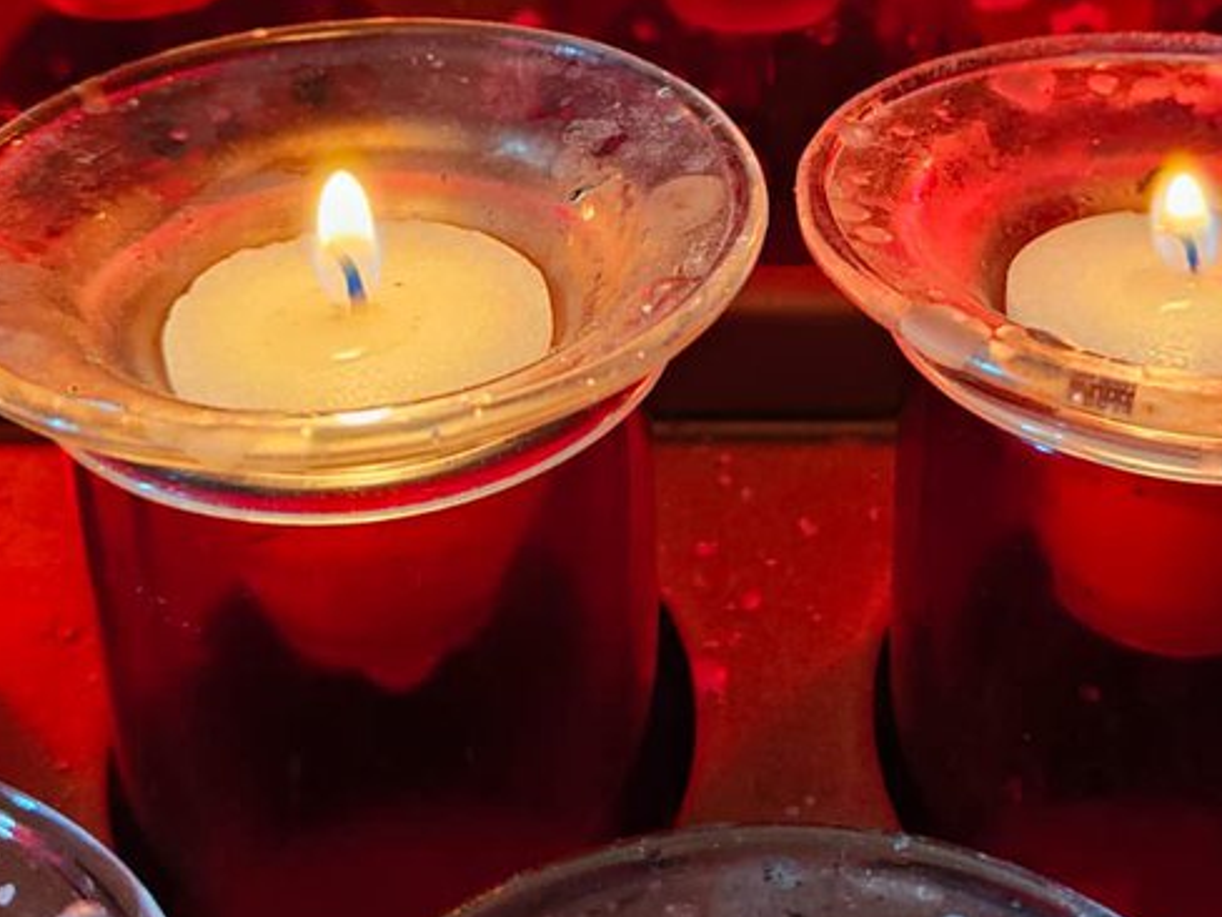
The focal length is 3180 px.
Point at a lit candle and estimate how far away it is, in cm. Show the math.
Location: (356, 314)
Edge pixels: (161, 339), (547, 291)
Span in the image = sqrt((547 - 161)**2 + (339 - 291)**2) = 389 px
Real span ~ 3.6 cm
Depth = focal length * real span / span in the image = 3180 * 3.6 / 389 = 29.4 cm
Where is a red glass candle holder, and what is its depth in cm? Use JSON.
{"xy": [351, 537], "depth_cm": 28.3}
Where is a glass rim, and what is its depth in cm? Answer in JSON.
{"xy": [331, 432], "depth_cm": 26.0}
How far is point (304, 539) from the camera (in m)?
0.28
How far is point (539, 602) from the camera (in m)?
0.29
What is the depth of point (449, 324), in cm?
29.5
